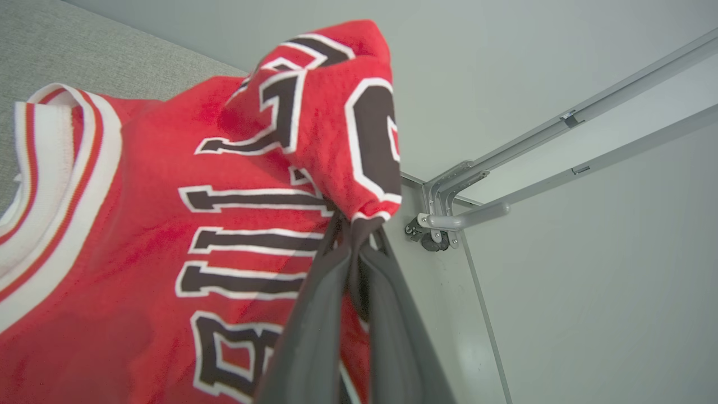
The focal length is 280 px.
how far away is the spot at pixel (574, 96) from the camera in this shot
Reply in plain English.

Around 614 millimeters.

Could you estimate how far the spot at pixel (488, 21) is from the camera? Reply in plain English.

472 millimeters, roughly.

I want to know how far the spot at pixel (574, 96) is from the spot at pixel (410, 265). Reply in plain English.

roughly 576 millimeters

In three-dimensional space, how far apart are the spot at pixel (488, 21) and the spot at pixel (501, 172)? Reply in plain English.

About 450 millimeters, straight-line.

